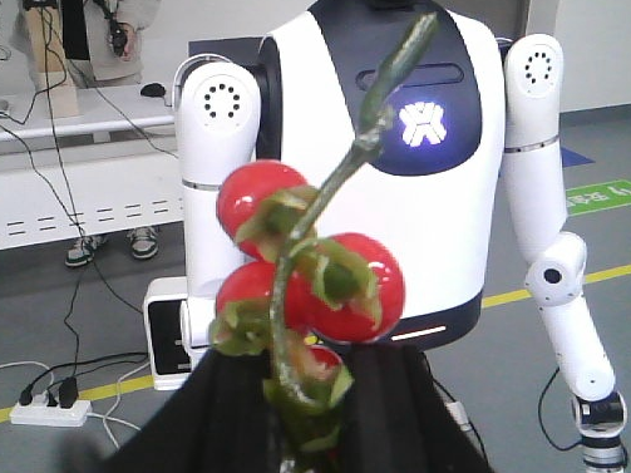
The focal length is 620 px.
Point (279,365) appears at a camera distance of 11 cm.
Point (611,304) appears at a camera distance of 244 cm.
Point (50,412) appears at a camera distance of 186 cm.
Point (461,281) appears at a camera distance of 80 cm.
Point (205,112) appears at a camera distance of 72 cm.
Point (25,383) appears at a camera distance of 203 cm.
